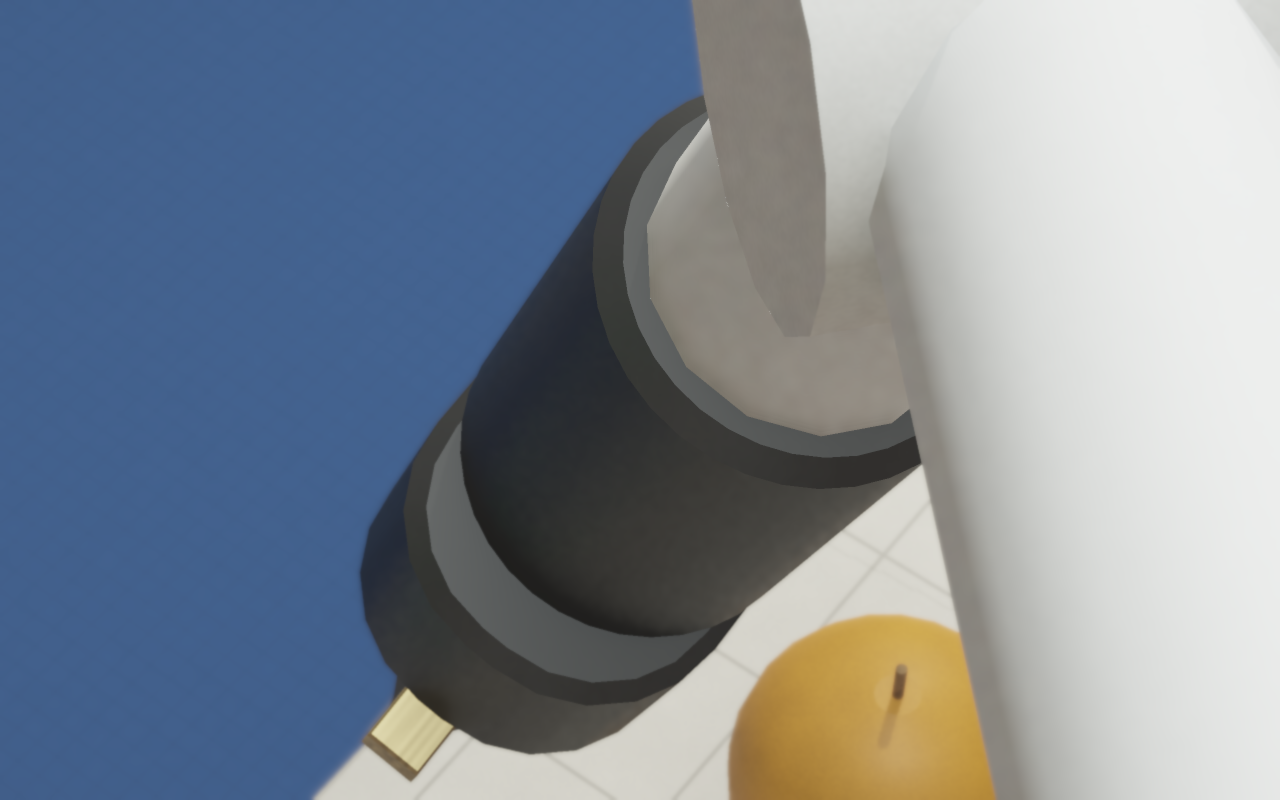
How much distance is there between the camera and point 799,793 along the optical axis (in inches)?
24.74

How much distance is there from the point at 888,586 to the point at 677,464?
369mm

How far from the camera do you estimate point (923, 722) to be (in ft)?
2.058

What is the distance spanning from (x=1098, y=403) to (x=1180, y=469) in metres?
0.011

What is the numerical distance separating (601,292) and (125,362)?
5.095ft

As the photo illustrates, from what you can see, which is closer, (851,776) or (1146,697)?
(1146,697)

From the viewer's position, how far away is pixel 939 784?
0.623 m

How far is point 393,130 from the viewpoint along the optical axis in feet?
6.565

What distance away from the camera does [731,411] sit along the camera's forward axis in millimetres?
355

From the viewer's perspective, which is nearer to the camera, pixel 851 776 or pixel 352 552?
pixel 851 776

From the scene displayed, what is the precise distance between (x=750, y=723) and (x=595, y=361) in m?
0.292

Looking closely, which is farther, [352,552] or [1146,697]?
[352,552]

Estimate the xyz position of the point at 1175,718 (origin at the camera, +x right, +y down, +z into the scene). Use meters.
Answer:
(0.037, 0.022, 0.206)

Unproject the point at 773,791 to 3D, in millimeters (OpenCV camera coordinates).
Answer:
(28, 83, 633)

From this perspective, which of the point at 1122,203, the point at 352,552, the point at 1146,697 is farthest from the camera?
the point at 352,552

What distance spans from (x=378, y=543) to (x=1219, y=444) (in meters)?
0.237

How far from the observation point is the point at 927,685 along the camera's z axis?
633 millimetres

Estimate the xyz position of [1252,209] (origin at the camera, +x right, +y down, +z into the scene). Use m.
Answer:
(0.050, -0.016, 0.245)

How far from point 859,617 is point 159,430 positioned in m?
1.239

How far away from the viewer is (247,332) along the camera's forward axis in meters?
1.894

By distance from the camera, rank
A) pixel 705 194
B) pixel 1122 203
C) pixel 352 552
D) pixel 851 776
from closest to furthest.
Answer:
pixel 1122 203 < pixel 705 194 < pixel 851 776 < pixel 352 552

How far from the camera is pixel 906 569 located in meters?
0.728

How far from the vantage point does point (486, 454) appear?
0.412 m
